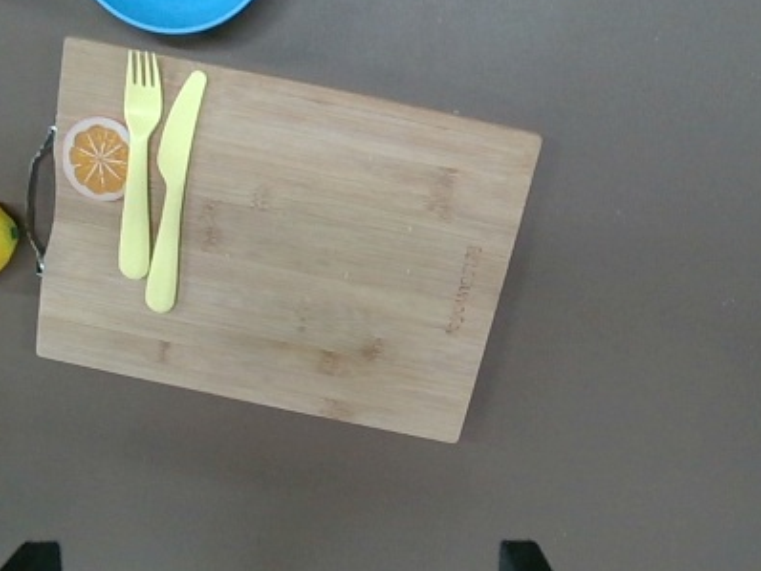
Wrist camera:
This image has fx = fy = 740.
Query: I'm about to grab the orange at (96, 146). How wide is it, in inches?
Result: 1.8 inches
